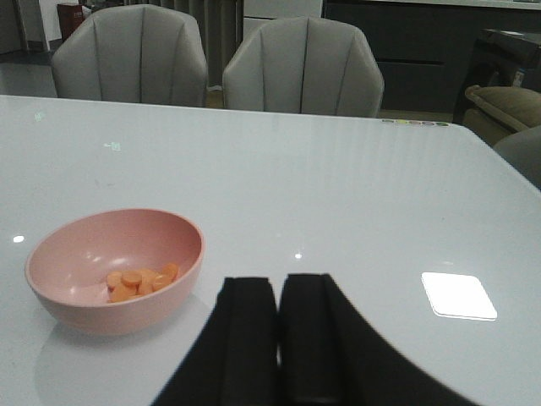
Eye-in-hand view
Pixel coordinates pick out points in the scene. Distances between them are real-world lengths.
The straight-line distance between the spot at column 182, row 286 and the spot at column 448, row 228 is 33.8 cm.
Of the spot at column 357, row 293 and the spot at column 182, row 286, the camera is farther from the spot at column 357, row 293.
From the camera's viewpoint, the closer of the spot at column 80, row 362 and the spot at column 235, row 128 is the spot at column 80, row 362.
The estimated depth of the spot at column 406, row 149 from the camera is 73.0 cm.
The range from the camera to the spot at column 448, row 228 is 50.0 cm.
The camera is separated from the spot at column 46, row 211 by 49.5 cm.
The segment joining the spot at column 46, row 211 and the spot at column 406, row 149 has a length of 56.3 cm.
